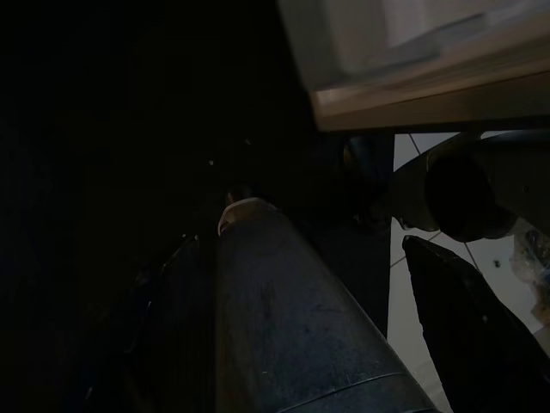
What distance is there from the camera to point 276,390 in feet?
0.315

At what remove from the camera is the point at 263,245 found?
17.0cm

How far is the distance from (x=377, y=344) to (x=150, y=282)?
0.072m

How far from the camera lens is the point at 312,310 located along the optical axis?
121 millimetres

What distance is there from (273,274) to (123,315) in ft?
0.254

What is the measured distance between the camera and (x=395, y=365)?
0.343 ft

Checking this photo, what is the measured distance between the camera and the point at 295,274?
0.140 metres

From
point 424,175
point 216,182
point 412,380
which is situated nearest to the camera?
point 412,380

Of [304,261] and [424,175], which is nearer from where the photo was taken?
[304,261]

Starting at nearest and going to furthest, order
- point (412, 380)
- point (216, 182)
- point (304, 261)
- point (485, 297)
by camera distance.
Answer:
point (485, 297) → point (412, 380) → point (304, 261) → point (216, 182)

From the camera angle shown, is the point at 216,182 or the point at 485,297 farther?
the point at 216,182

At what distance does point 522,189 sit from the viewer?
255mm

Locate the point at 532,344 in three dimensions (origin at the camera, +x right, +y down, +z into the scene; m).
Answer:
(0.048, 0.026, 0.066)

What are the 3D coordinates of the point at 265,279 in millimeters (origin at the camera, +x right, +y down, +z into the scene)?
(-5, 30, 141)

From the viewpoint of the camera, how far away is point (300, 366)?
10.1 centimetres

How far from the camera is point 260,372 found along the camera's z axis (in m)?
0.102

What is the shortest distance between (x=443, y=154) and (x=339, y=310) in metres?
0.275

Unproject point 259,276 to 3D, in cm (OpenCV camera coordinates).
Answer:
(-0.8, 2.9, 14.3)

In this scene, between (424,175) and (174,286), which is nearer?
(174,286)

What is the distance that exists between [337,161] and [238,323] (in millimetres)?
554

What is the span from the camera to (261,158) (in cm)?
61.5

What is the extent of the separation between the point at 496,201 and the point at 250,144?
0.401 meters

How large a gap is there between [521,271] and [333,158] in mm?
536
